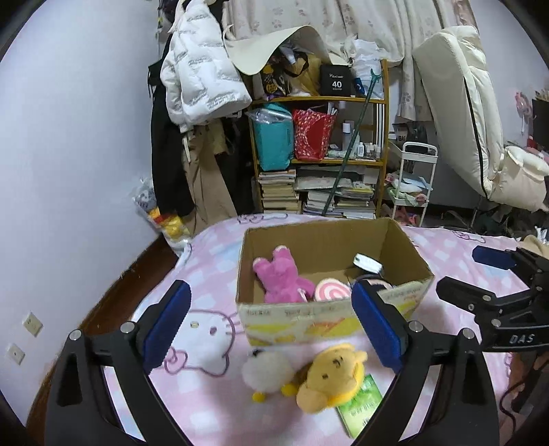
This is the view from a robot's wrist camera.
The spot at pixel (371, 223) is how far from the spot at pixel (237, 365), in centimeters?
29.7 cm.

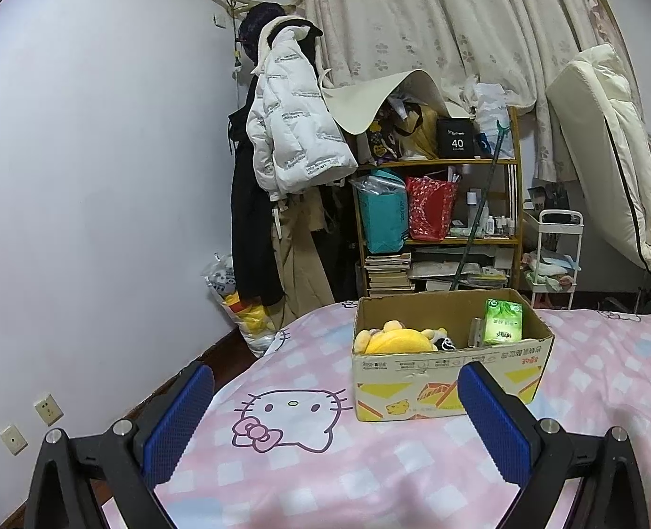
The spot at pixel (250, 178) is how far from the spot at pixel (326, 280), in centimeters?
52.8 cm.

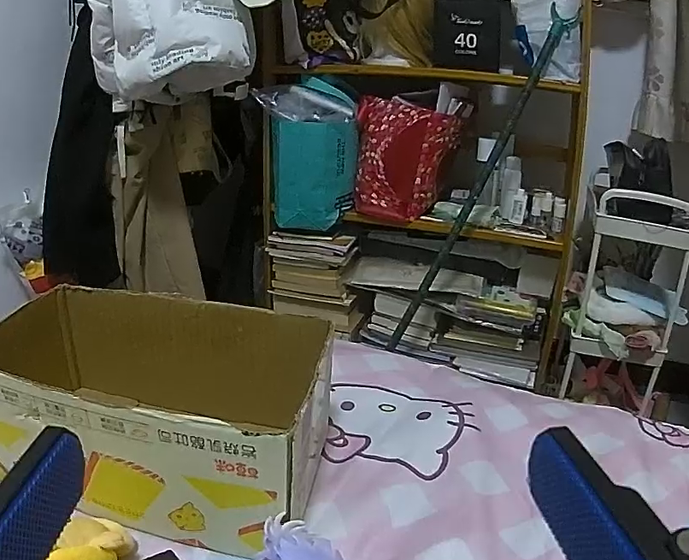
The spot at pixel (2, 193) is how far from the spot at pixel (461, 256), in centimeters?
112.4 cm.

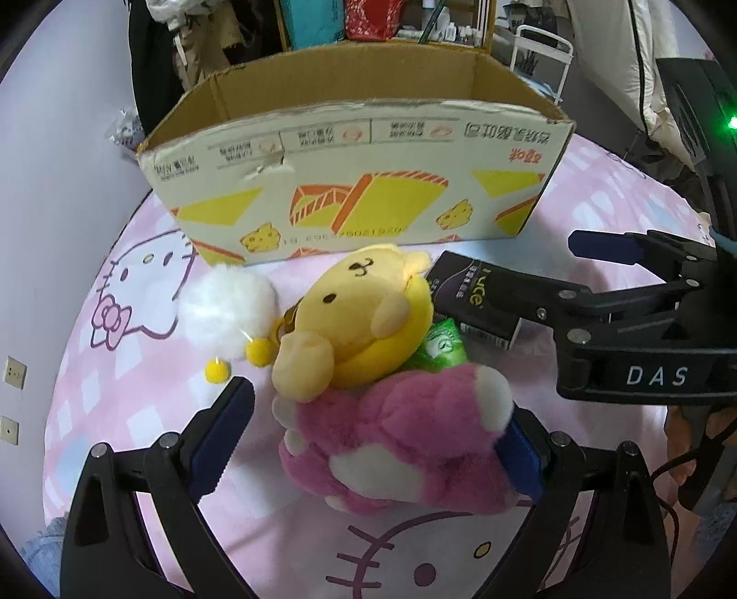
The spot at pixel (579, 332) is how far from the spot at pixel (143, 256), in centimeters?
33.7 cm.

